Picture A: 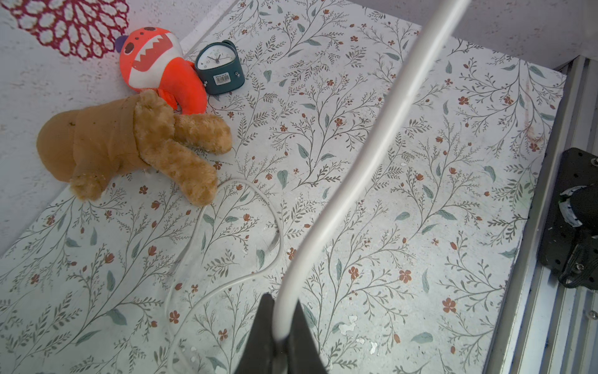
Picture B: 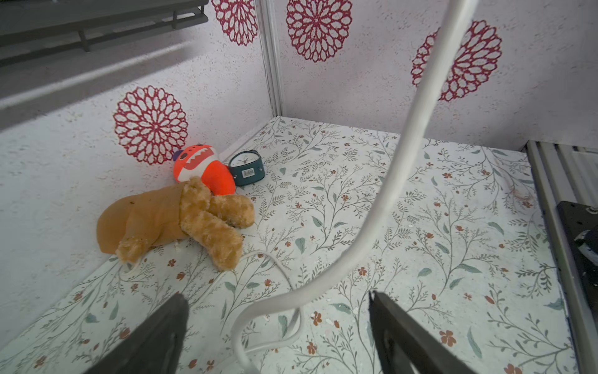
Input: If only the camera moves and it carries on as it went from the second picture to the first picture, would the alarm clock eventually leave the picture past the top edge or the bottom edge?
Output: the top edge
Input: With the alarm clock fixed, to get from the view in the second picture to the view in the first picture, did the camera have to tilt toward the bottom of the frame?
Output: yes
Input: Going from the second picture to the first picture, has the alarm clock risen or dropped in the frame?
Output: risen
